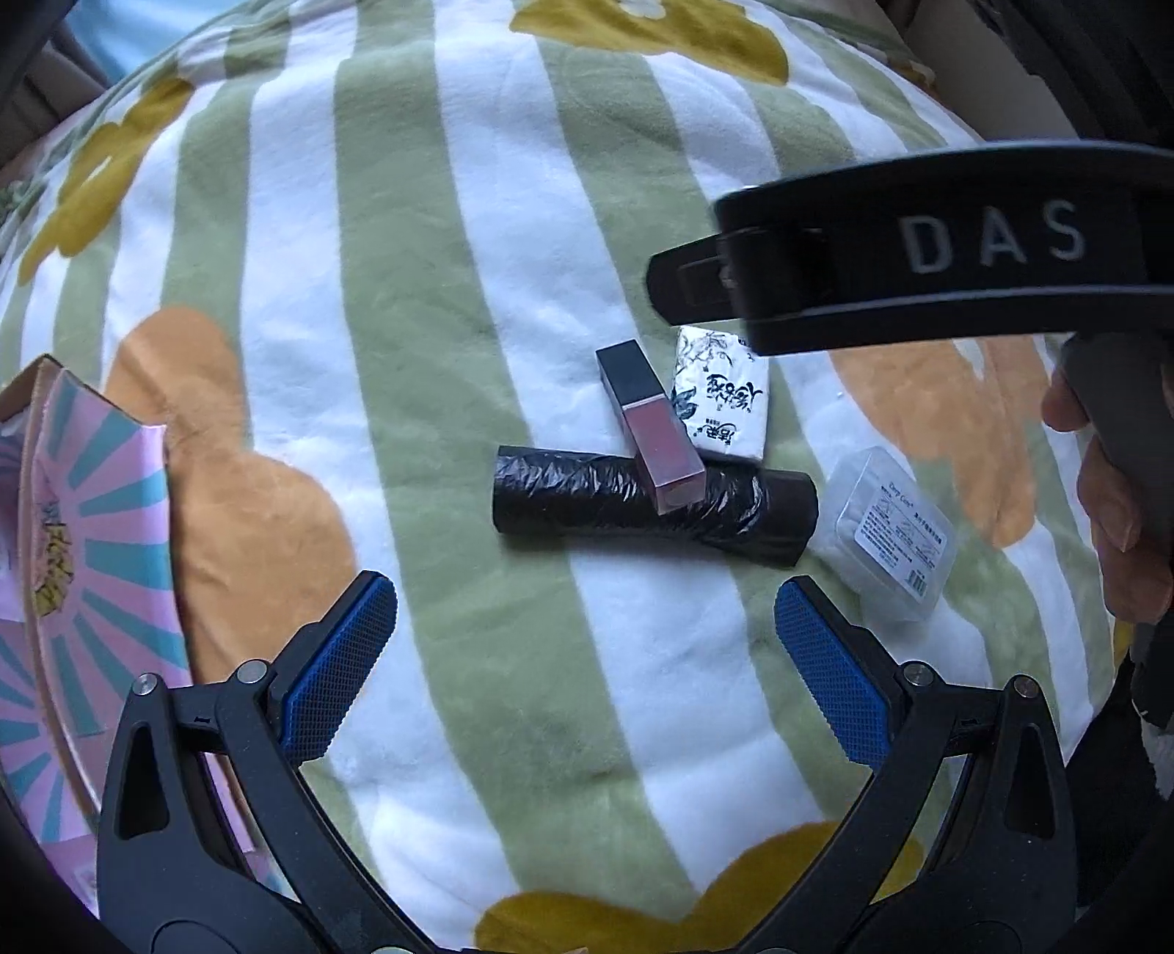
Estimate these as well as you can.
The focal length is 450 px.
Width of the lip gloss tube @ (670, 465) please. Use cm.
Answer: 2.1 centimetres
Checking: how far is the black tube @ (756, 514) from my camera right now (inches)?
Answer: 7.3 inches
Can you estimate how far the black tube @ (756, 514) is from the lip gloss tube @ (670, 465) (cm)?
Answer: 5.3 centimetres
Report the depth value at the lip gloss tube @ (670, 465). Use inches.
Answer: 6.4 inches
